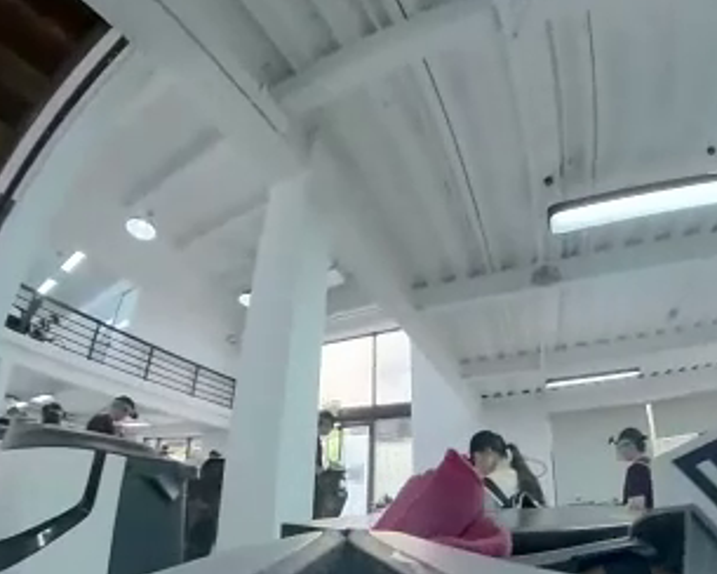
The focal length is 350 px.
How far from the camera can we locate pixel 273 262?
1.478 metres

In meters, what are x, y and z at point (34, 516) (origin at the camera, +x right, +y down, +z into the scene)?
(-0.959, 0.628, 0.661)

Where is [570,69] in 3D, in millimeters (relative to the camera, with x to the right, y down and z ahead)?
(982, -1054, 1473)

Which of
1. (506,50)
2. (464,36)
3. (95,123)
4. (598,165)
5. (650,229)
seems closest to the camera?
(95,123)

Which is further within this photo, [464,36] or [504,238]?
[504,238]

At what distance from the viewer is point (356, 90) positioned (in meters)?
1.667

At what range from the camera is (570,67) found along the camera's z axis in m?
1.460

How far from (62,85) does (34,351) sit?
5250 mm

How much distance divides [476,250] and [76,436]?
259.8 centimetres

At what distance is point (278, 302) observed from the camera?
1.343m

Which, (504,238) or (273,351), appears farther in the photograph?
(504,238)

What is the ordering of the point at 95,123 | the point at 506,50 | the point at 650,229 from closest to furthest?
the point at 95,123 → the point at 506,50 → the point at 650,229

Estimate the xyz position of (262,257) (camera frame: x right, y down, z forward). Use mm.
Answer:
(-419, -136, 1538)

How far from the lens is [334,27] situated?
4.581ft

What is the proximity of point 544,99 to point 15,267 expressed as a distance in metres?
2.159

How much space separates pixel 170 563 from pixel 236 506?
0.372 meters

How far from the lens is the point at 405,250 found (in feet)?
8.746

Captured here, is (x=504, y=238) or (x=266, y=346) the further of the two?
(x=504, y=238)

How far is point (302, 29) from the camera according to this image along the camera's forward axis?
55.48 inches

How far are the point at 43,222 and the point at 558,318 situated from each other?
393.9 centimetres

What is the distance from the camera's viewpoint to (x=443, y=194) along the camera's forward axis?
2.207m

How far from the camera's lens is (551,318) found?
11.293 ft

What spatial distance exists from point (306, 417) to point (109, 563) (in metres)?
0.839
